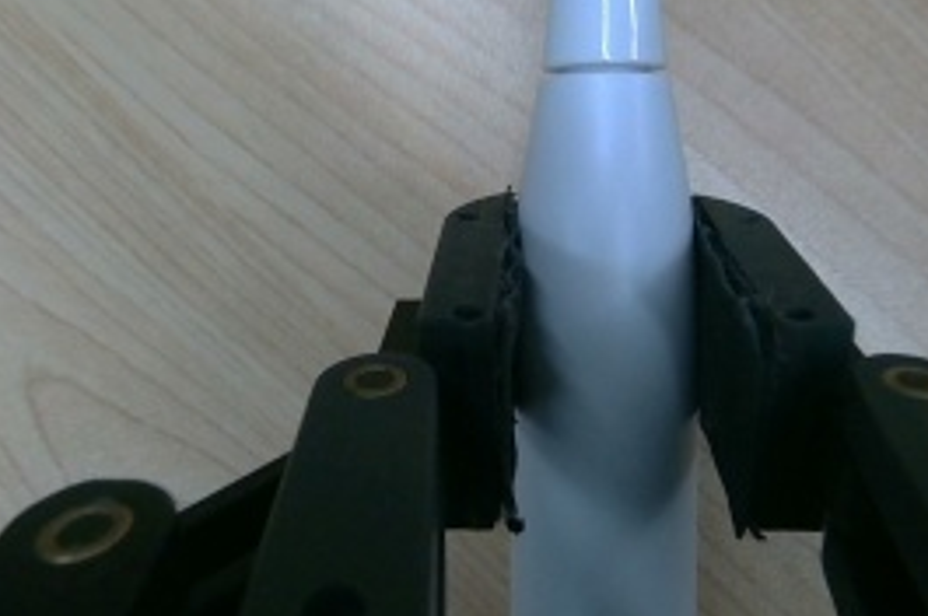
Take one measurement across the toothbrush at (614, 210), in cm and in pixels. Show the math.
Actual size ≈ 2.1 cm
Edges: (520, 210), (688, 210)
Size in pixels = 688 - 520 = 168 px
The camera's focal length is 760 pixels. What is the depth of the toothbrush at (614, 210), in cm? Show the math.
Depth = focal length * actual size / size in pixels = 760 * 2.1 / 168 = 9.5 cm
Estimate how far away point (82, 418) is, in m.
0.130
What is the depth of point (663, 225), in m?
0.090
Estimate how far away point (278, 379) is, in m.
0.129
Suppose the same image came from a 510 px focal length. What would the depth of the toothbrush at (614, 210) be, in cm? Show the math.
Depth = focal length * actual size / size in pixels = 510 * 2.1 / 168 = 6.4 cm
